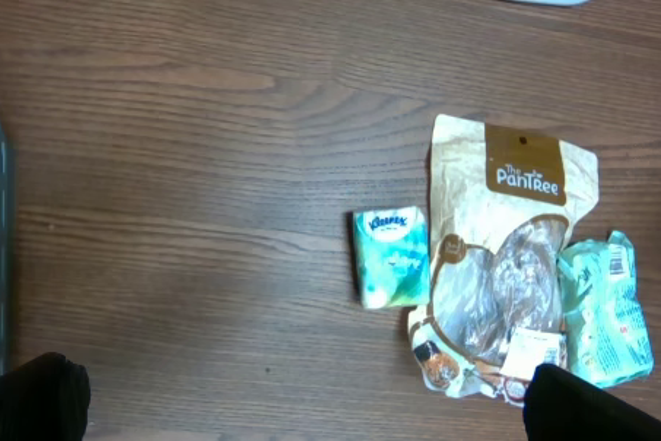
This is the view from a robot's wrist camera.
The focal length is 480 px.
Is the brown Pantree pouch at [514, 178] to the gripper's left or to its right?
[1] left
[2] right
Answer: [2] right
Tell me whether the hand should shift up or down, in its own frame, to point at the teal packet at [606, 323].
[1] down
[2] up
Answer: [1] down
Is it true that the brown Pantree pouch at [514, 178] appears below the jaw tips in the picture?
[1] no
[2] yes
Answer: [1] no
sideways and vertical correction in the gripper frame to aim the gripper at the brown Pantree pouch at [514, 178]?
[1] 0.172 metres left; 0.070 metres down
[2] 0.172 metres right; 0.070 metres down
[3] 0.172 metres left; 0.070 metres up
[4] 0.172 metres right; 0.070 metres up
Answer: [2] 0.172 metres right; 0.070 metres down
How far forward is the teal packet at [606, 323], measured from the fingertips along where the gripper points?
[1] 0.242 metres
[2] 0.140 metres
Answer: [1] 0.242 metres
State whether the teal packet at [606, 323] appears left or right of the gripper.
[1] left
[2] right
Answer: [2] right
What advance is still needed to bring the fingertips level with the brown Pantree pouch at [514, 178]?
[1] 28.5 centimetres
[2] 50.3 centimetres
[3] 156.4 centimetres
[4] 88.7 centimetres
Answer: [1] 28.5 centimetres
